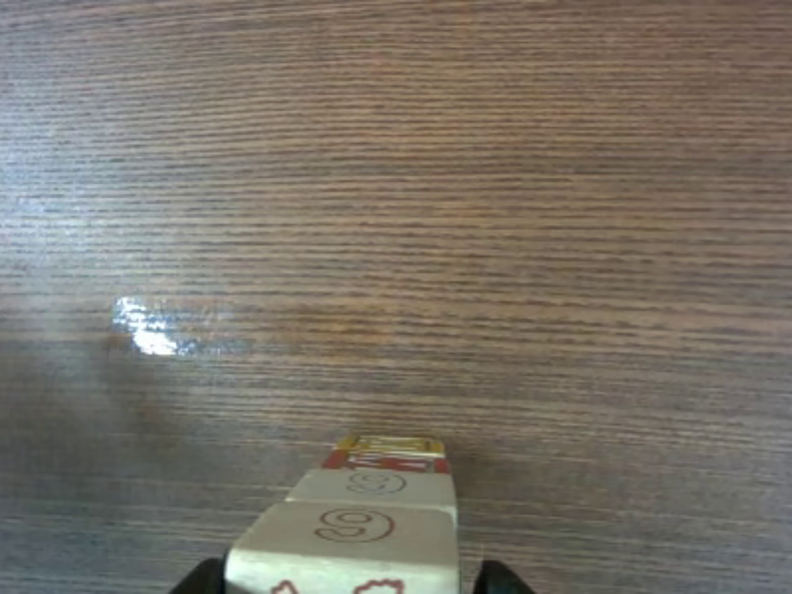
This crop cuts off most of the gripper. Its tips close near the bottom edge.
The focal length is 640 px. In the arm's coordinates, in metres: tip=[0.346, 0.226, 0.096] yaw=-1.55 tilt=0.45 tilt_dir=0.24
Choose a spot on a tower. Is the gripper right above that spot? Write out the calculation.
Tower: pixel (345, 593)
Where the gripper would land: (353, 590)
Offset right in the picture ≈ 0.001 m
Offset up in the picture ≈ 0.004 m
Picture right, in the arm's axes = (cos(yaw), sin(yaw)) = (cos(-1.55), sin(-1.55)) = (0.021, -1.000)
Picture up, in the arm's axes = (-sin(yaw), cos(yaw)) = (1.000, 0.021)
Move = offset right × picture right + offset up × picture up = 0.001 × (0.021, -1.000) + 0.004 × (1.000, 0.021) = (0.004, -0.001) m
Goal = tip + move = (0.346, 0.226) + (0.004, -0.001) = (0.350, 0.225) m
Distance to move = √(0.004² + (-0.001)²) = 0.004 m
Lined up (within 0.02 m)? 0.004 < 0.02, so yes
